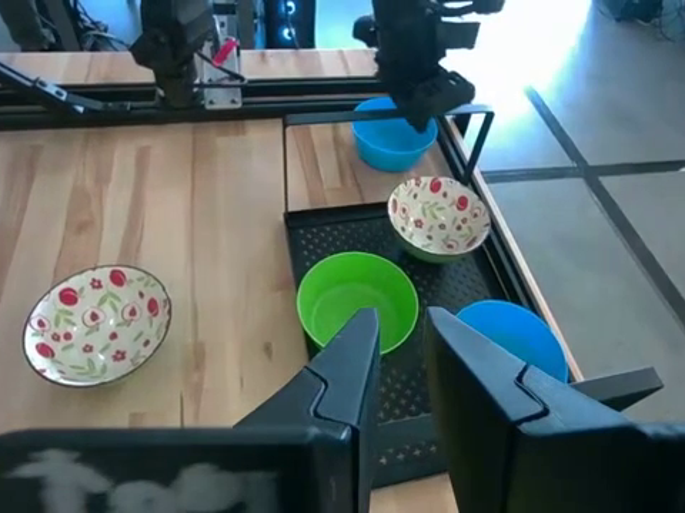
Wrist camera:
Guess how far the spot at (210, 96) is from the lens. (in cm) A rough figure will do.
68 cm
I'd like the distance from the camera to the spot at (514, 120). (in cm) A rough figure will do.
219 cm
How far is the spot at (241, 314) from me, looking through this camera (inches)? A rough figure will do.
19 in
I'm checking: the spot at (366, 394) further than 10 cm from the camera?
no
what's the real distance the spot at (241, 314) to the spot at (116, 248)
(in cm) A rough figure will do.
17 cm
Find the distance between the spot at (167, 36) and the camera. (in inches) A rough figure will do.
22 in
